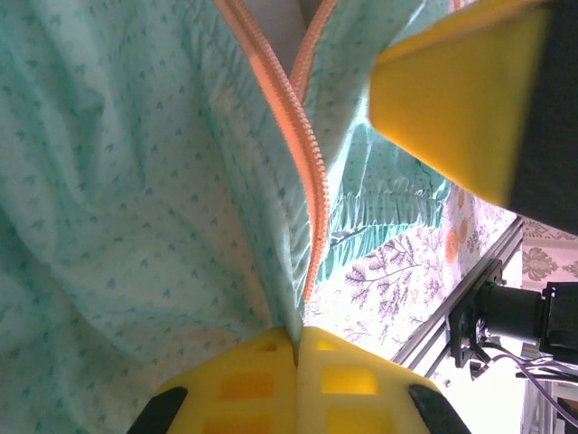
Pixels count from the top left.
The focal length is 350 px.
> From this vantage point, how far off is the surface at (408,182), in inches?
Roughly 8.6 in
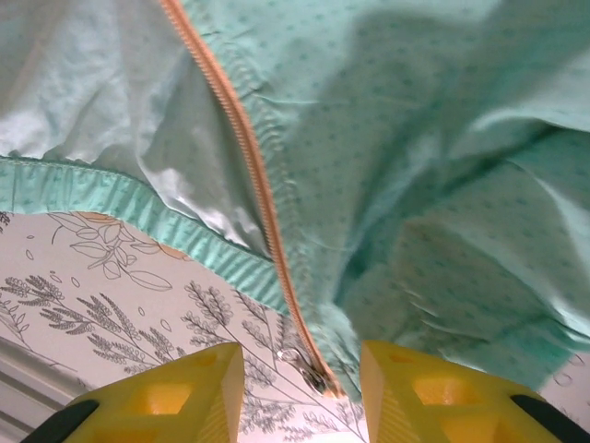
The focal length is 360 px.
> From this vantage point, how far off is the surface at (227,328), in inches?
Roughly 6.5 in
